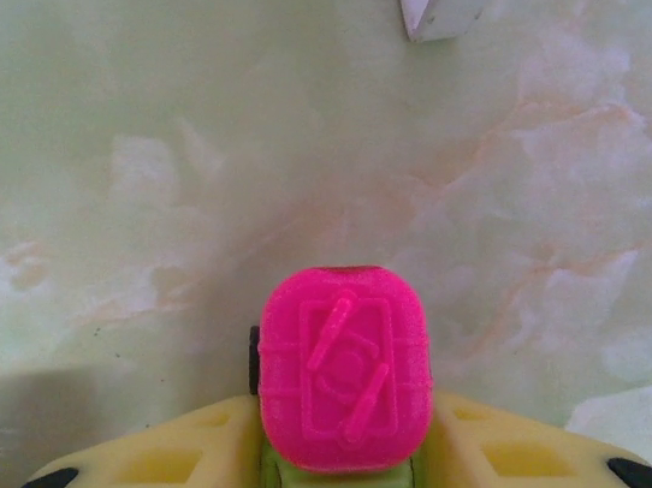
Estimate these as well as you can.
Please report the distance between the lens and the pink-topped car at 345,381. Answer: 65 millimetres
Where along the depth axis is point 639,440, counting from the camera? Answer: 100 millimetres
Give me the direct distance from the pink-topped car at 345,381 to point 100,460. Answer: 37 millimetres
